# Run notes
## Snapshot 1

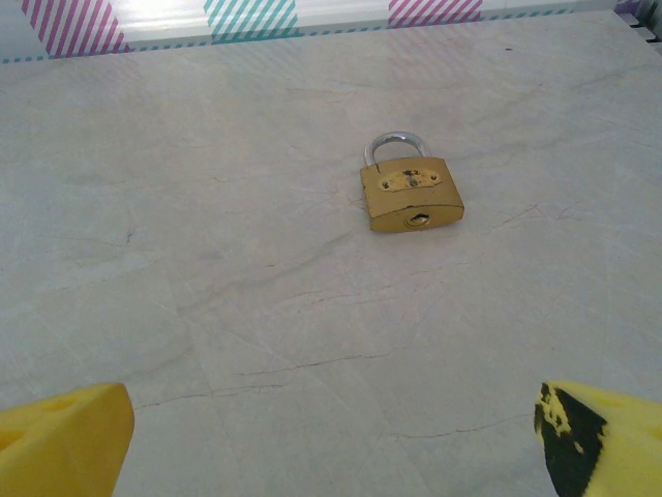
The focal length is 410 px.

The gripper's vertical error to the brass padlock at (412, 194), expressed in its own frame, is 0.005 m up.
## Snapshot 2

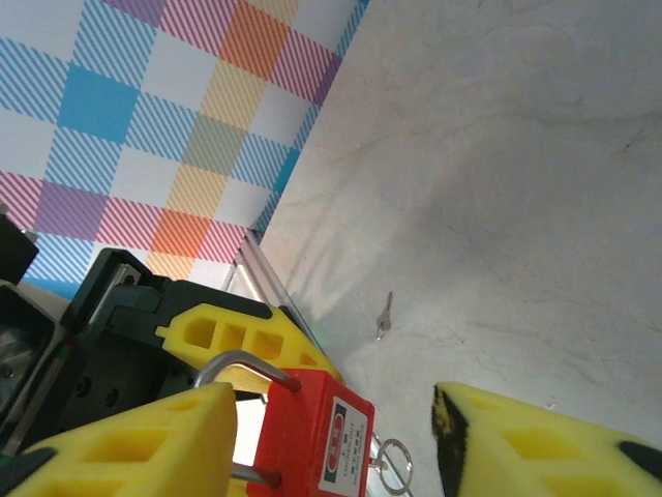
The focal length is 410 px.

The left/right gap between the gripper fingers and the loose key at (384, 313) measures 0.063 m to the right.
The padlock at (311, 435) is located 0.034 m from the end effector's fingertips.
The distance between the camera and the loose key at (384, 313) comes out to 0.461 m.
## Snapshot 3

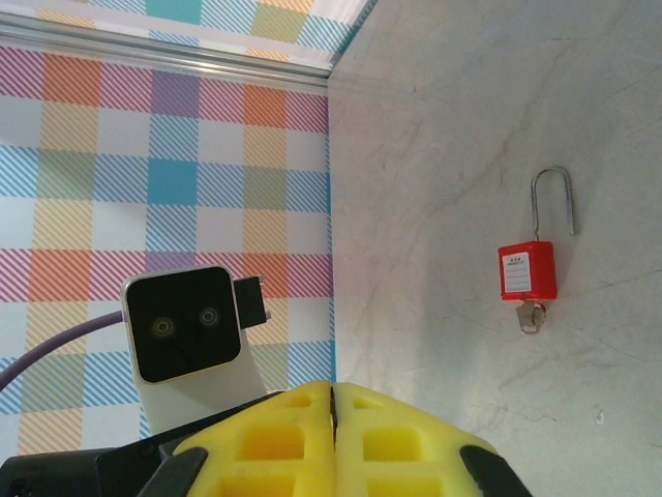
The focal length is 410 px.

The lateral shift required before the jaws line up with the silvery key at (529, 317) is 0.160 m to the right.
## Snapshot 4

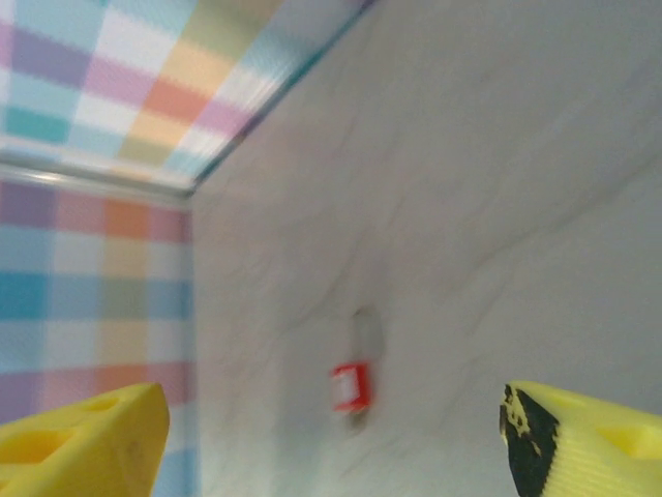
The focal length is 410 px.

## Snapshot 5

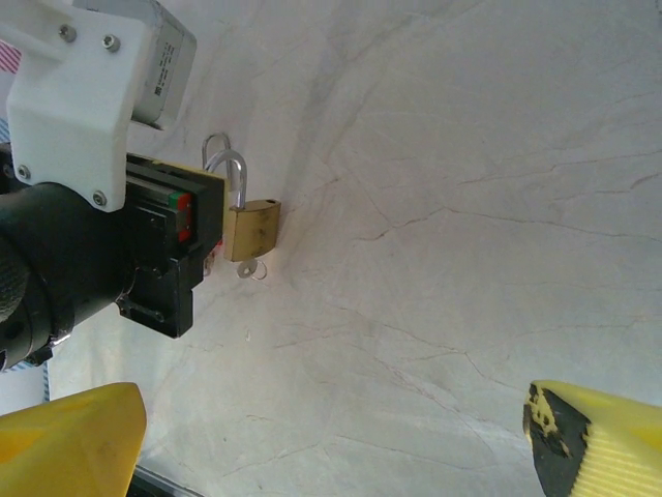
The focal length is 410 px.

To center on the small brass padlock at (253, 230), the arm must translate left.
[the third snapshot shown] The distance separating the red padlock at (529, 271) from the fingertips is 0.267 m.
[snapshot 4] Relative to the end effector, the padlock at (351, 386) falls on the right.
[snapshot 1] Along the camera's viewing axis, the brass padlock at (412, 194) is 0.211 m out.
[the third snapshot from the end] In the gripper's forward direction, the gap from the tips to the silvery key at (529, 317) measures 0.199 m.
